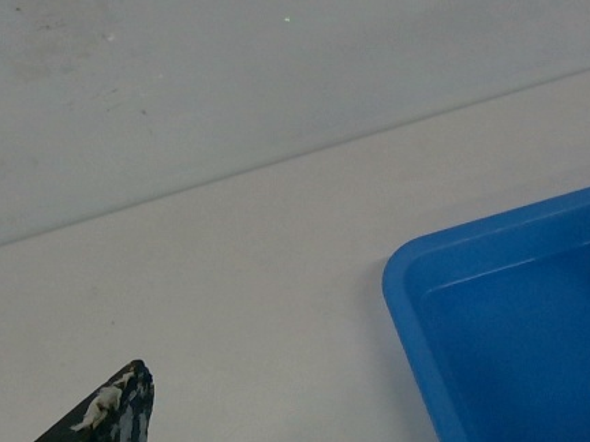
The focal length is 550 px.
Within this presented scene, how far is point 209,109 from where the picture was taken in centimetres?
45.5

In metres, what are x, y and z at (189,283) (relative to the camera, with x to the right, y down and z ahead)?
(-0.076, 0.046, 0.406)

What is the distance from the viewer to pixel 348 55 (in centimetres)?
45.1

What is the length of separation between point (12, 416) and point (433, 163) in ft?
1.140

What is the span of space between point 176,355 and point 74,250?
0.146m

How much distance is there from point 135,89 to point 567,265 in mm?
335

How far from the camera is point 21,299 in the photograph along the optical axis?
1.410ft

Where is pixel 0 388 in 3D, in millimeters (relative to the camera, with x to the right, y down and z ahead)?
(-196, 113, 378)

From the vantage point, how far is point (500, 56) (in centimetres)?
47.4

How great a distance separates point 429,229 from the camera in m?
0.392

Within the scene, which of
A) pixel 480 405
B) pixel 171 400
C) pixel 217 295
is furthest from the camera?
pixel 217 295

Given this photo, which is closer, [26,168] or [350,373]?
[350,373]

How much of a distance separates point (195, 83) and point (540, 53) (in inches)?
11.62

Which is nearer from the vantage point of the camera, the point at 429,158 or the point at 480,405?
the point at 480,405

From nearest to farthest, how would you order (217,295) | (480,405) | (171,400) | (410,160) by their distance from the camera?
1. (480,405)
2. (171,400)
3. (217,295)
4. (410,160)

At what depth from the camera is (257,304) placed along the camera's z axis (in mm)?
379

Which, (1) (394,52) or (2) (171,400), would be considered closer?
(2) (171,400)

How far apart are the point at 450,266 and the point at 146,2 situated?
0.281 m

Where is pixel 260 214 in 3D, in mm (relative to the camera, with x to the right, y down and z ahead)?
(-26, -4, 438)

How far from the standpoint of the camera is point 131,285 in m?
0.416

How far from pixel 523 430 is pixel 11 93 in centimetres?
41.3

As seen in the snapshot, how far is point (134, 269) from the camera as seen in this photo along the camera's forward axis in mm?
427

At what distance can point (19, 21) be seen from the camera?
404 mm
